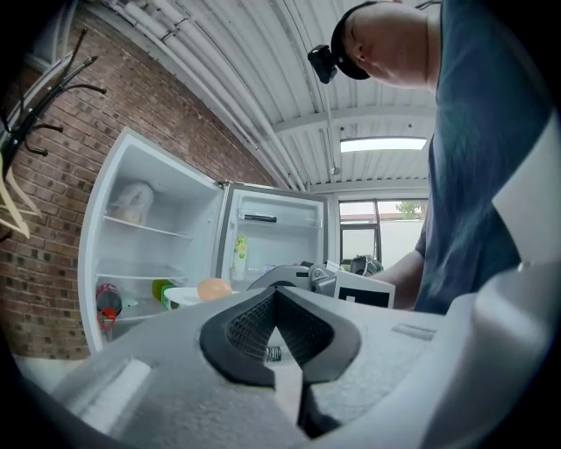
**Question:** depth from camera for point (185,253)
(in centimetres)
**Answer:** 60.1 cm

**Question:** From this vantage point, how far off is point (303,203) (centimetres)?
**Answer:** 60.1 cm

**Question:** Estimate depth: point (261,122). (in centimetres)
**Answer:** 122.5 cm

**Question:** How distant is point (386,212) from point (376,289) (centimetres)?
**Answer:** 368.6 cm

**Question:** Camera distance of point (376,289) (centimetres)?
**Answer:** 11.7 cm

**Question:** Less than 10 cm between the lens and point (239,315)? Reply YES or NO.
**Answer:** YES

